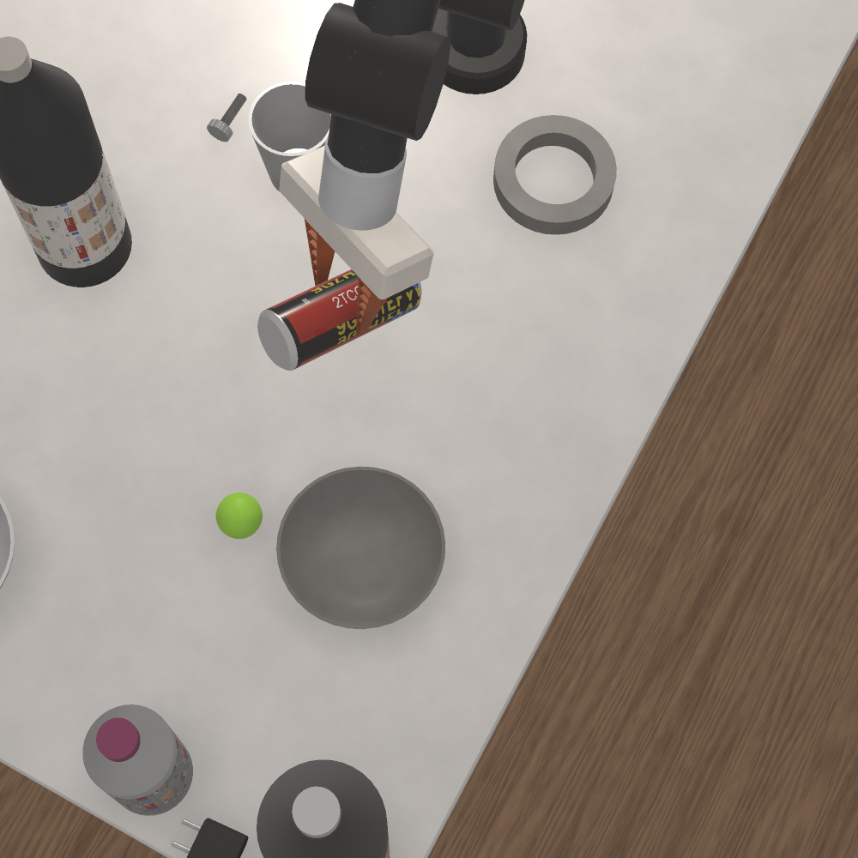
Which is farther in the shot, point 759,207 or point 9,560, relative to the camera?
point 759,207

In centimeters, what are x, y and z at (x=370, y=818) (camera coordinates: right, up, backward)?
(-3.9, -25.7, -106.2)

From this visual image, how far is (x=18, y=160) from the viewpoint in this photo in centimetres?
125.8

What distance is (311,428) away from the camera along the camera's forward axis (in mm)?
1427

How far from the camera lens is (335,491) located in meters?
1.39

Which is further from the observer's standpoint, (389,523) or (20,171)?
(389,523)

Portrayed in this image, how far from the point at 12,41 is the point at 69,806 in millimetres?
1084

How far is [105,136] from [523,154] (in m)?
0.40

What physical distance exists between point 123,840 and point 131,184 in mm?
862

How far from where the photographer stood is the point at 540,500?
1407 mm

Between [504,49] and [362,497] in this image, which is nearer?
[362,497]

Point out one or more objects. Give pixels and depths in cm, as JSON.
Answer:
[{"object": "bottle", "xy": [137, 759], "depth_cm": 117.9}, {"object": "charger", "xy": [214, 841], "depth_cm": 128.2}]

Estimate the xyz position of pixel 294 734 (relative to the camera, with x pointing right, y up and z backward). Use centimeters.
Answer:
(-11.1, -25.3, -133.3)

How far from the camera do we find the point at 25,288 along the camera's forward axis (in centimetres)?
147.1

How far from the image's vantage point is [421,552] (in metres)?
1.38

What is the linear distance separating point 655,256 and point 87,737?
26.51 inches

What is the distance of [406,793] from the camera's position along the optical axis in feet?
4.32

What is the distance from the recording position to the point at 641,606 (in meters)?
2.07
